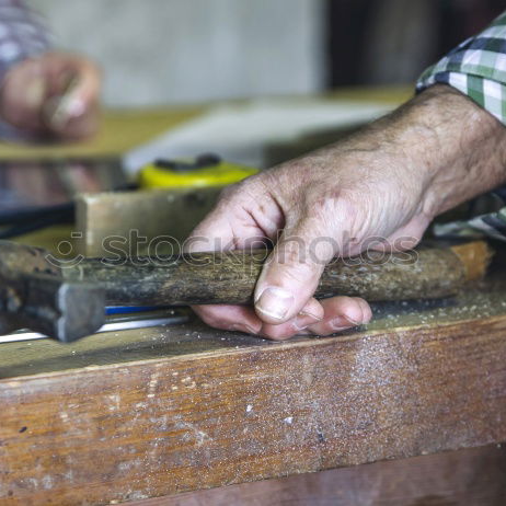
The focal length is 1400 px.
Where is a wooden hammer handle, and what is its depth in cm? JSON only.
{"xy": [248, 267], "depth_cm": 81.0}
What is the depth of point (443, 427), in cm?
85.2
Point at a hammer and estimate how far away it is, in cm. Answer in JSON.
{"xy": [170, 280], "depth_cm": 77.7}
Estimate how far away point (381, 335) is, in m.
0.827
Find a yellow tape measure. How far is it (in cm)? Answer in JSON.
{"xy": [192, 173], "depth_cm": 104.9}
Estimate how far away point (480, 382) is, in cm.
85.8
